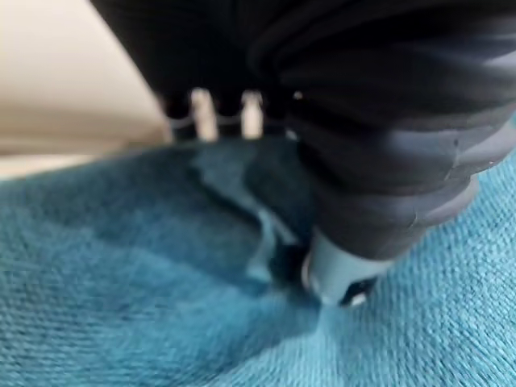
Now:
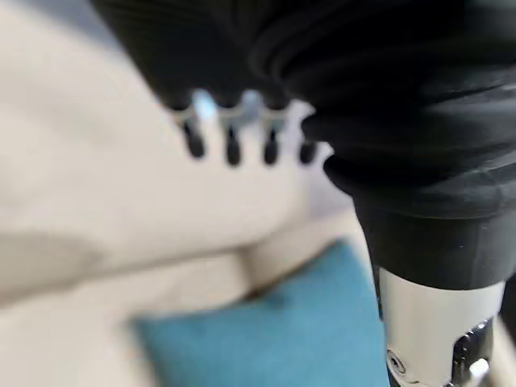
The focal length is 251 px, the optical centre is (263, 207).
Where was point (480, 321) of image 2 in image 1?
moved
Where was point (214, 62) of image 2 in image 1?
on the gripper
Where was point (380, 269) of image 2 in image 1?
on the gripper
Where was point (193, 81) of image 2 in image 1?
on the gripper
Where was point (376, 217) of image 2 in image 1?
on the gripper
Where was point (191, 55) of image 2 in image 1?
on the gripper
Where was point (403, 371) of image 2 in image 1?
moved
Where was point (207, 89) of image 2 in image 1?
on the gripper
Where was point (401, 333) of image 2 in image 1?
moved
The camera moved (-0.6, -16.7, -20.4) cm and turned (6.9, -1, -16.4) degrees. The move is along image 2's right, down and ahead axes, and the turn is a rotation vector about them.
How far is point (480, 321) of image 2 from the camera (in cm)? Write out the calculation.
Same point in image 1: it moved, so can't triangulate
Depth by eye ≈ 8.7 cm
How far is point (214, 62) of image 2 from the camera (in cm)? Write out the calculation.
Same point in image 1: it moves with the camera, so can't triangulate
Depth by eye ≈ 7.7 cm
